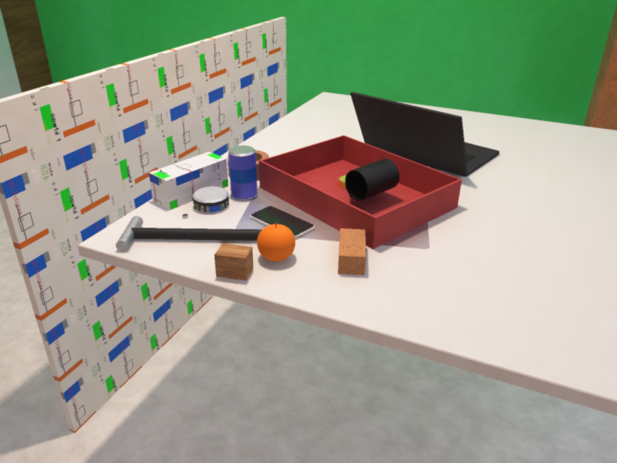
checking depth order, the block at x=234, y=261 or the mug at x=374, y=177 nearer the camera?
The block.
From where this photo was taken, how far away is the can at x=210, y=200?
1.26m.
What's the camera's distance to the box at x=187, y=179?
1.29m.
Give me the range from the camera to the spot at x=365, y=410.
1.61m.
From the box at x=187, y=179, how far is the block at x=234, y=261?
0.36m.
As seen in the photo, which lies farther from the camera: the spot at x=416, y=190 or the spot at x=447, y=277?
The spot at x=416, y=190.
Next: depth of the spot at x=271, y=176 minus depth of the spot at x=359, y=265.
0.30m.
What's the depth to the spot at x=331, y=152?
1.52m.
